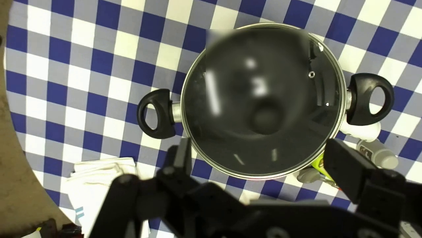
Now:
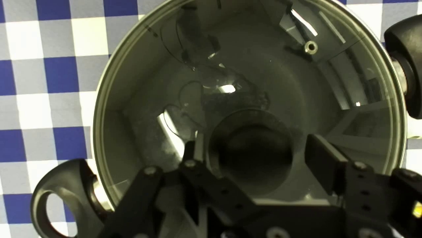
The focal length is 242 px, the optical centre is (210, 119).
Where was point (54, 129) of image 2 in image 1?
[135, 60]
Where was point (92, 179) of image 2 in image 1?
[171, 103]
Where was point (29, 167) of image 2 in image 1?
[111, 79]
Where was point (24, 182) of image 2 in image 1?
[105, 89]
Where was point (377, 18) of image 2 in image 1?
[359, 58]
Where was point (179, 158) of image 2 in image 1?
[212, 105]
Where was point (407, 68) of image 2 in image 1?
[354, 98]
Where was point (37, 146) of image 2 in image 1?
[121, 68]
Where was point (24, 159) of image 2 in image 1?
[109, 73]
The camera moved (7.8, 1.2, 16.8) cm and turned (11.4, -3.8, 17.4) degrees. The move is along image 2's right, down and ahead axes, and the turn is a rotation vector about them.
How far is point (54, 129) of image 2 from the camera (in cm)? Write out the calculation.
In image 1: (135, 60)
Lens distortion: small
Corrected for the turn = (135, 60) rotated by (-11.4, 3.8, -17.4) degrees = (147, 131)
Parallax in x = 147 - 54 = 93 px
Pixels from centre = 147 - 210 = -63 px
Depth = (focal length * move right - pixels from centre * move ahead) / parallax = (242 * 7.8 - (-63) * 16.8) / 93 = (1887.6 - (-1058.4)) / 93 = 2946 / 93 = 31.7 cm
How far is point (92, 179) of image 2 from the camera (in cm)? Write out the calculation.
In image 1: (171, 103)
Lens distortion: small
Corrected for the turn = (171, 103) rotated by (-11.4, 3.8, -17.4) degrees = (191, 161)
Parallax in x = 191 - 92 = 99 px
Pixels from centre = 191 - 210 = -19 px
Depth = (focal length * move right - pixels from centre * move ahead) / parallax = (242 * 7.8 - (-19) * 16.8) / 99 = (1887.6 - (-319.2)) / 99 = 2206.8 / 99 = 22.3 cm
